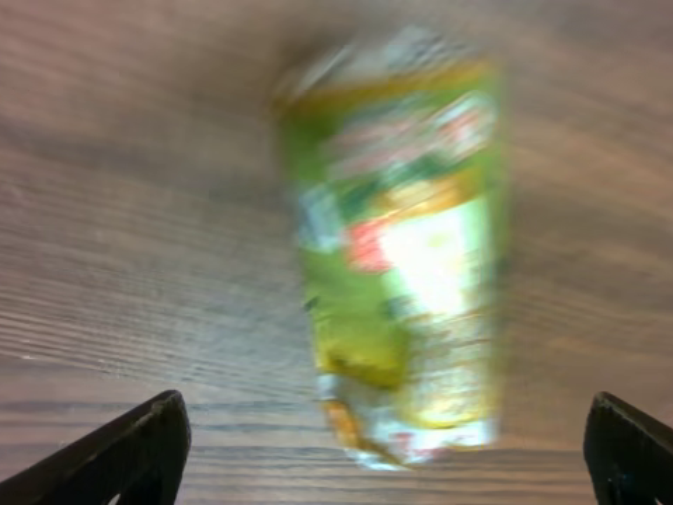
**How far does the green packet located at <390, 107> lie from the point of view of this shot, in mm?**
154 mm

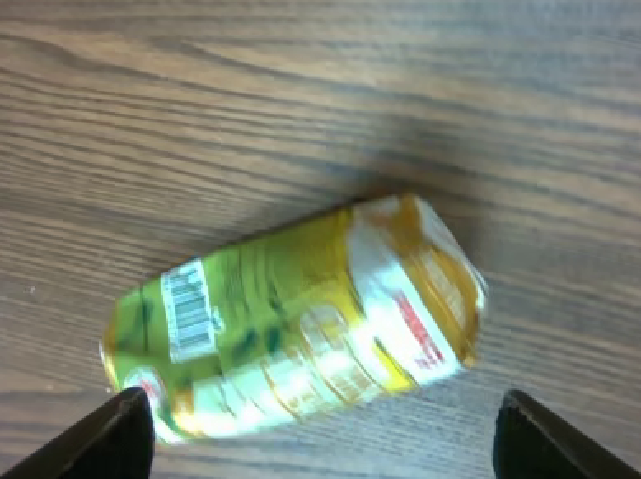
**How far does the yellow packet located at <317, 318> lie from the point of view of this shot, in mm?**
164 mm

